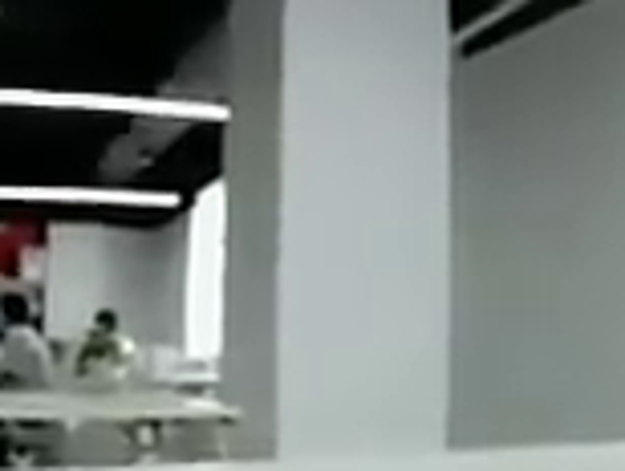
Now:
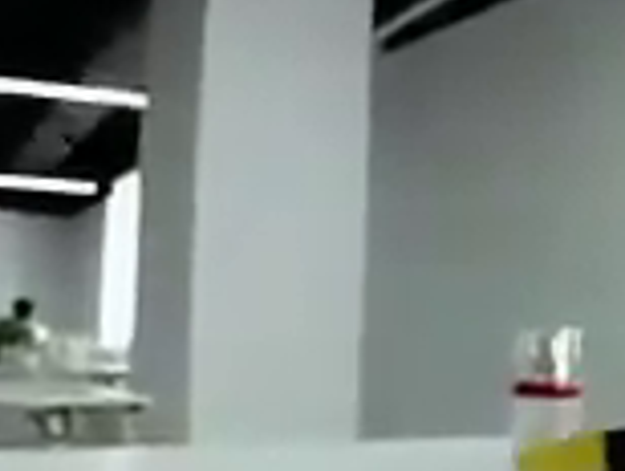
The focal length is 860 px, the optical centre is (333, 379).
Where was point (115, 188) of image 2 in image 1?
[199, 200]
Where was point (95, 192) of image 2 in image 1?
[178, 204]
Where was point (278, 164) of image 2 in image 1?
[360, 174]
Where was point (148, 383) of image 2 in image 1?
[236, 394]
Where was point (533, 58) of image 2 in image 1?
[610, 61]
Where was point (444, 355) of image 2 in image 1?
[533, 362]
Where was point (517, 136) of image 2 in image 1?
[597, 139]
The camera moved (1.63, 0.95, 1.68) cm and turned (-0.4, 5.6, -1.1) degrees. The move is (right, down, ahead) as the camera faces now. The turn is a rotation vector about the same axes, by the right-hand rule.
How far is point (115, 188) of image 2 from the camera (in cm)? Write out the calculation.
In image 1: (199, 200)
Lens distortion: too large to triangulate
Estimated depth ≈ 484.2 cm
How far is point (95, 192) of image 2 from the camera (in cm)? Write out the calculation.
In image 1: (178, 204)
Lens distortion: too large to triangulate
Estimated depth ≈ 495.5 cm
